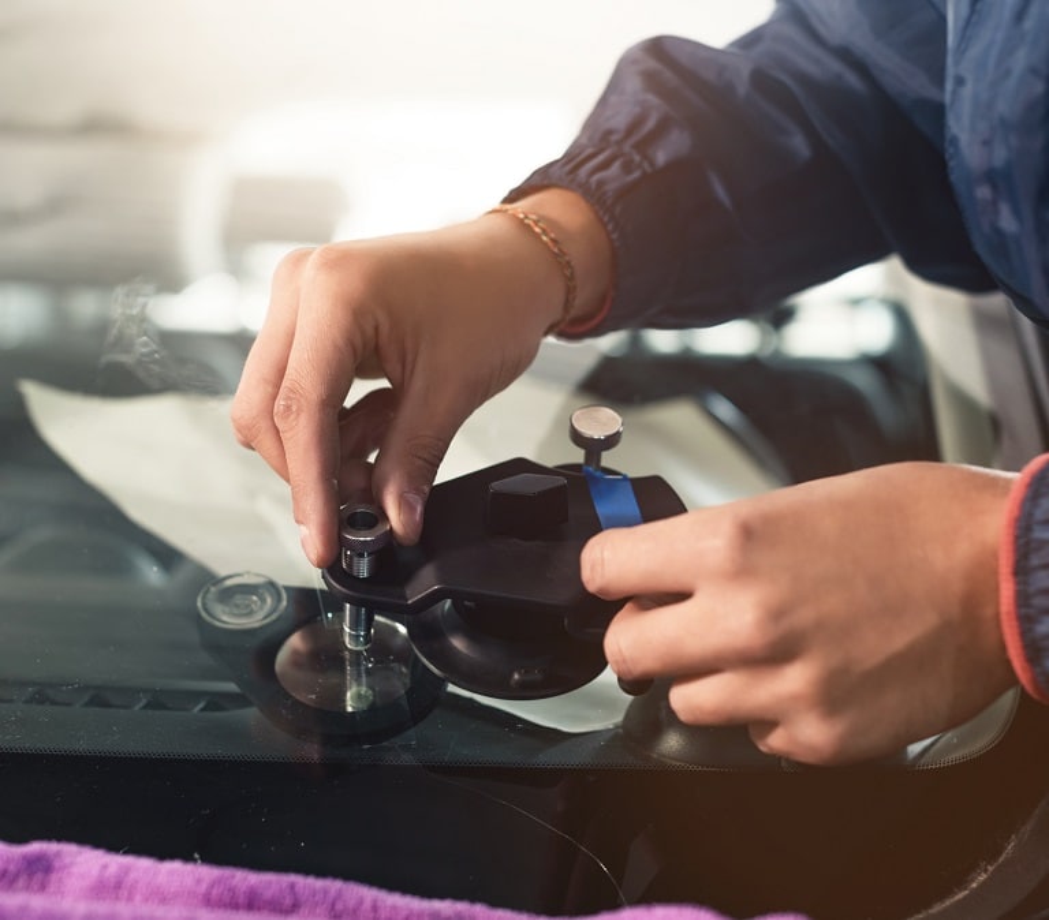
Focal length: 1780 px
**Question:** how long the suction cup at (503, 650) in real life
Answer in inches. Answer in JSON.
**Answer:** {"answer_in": 2.5}

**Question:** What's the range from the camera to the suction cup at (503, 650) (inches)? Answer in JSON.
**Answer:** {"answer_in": 22.3}

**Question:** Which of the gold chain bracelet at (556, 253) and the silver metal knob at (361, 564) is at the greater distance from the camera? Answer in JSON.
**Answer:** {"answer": "gold chain bracelet"}

